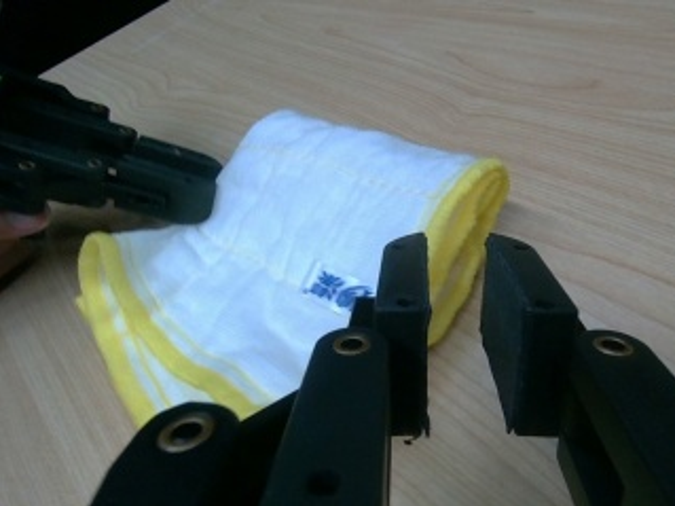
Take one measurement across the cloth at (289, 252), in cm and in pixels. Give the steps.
True size ≈ 16.4 cm
Edge pixels: (93, 329), (505, 168)
Size in pixels = sqrt((505 - 93)^2 + (329 - 168)^2) = 442 px
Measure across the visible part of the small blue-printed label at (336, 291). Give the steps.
True size ≈ 1.1 cm
Edge pixels: (329, 306), (345, 275)
Size in pixels = sqrt((345 - 329)^2 + (306 - 275)^2) = 35 px
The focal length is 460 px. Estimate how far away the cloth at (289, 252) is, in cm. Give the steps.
Distance = focal length * true size / size in pixels = 460 * 16.4 / 442 = 17.1 cm
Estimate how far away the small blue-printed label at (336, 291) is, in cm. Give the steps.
Distance = focal length * true size / size in pixels = 460 * 1.1 / 35 = 14.5 cm
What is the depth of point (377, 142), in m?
0.182
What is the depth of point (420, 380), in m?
0.078
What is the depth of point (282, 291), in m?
0.168
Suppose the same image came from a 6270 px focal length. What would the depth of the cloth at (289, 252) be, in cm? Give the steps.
Distance = focal length * true size / size in pixels = 6270 * 16.4 / 442 = 232.6 cm
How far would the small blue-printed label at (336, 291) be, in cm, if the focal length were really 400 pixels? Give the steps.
Distance = focal length * true size / size in pixels = 400 * 1.1 / 35 = 12.6 cm
